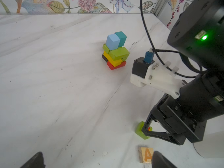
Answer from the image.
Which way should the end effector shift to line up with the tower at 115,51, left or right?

Right

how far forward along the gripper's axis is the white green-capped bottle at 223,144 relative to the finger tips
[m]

0.103 meters

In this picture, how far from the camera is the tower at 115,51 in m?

0.346 meters

